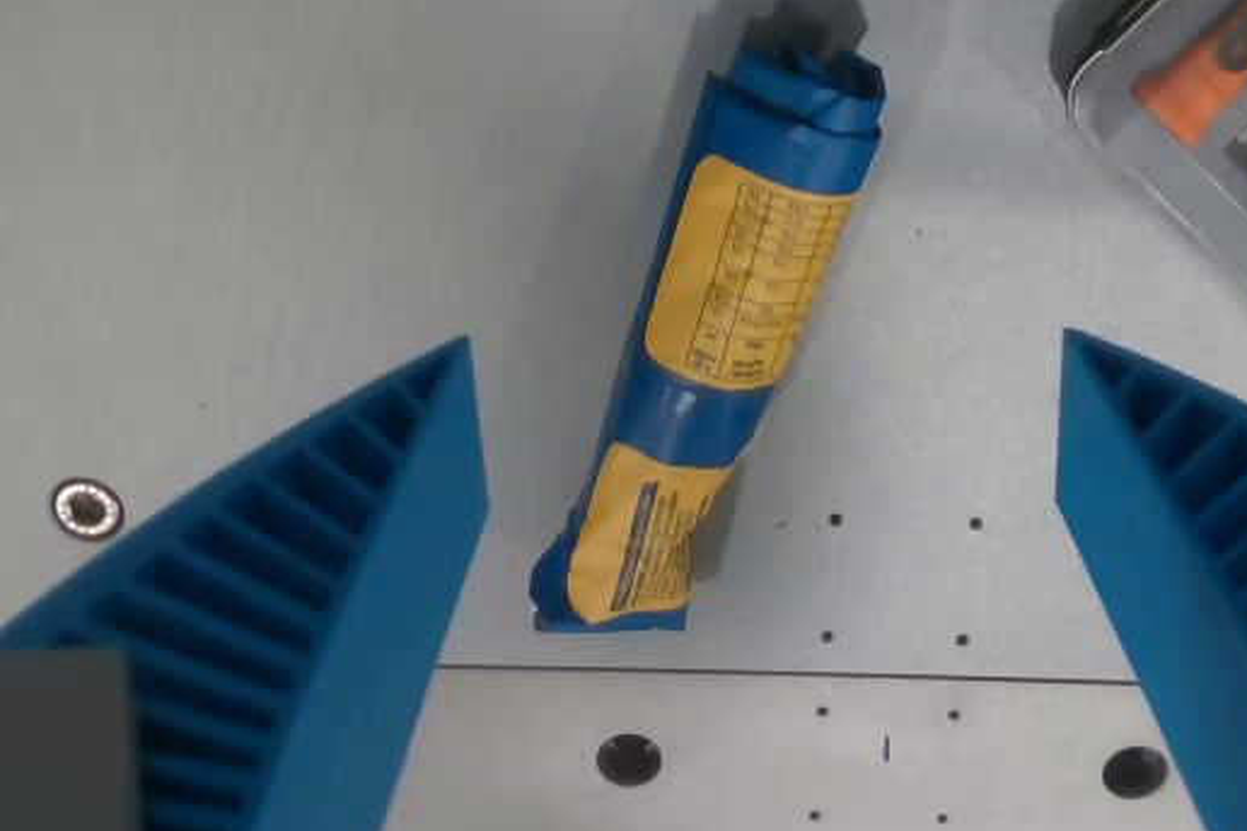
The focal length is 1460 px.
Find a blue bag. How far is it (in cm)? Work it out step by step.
Pixel: (718, 329)
Opposite edges: (583, 630), (826, 30)
Size in the image = √((826 − 583)² + (630 − 30)²) = 647 px
Actual size ≈ 15.2 cm
Distance = focal length × actual size ÷ size in the image = 1460 × 15.2 ÷ 647 = 34.3 cm
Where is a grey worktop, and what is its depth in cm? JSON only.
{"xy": [315, 76], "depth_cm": 32.1}
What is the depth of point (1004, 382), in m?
0.357
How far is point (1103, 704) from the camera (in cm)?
40.2
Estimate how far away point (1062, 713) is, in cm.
40.4
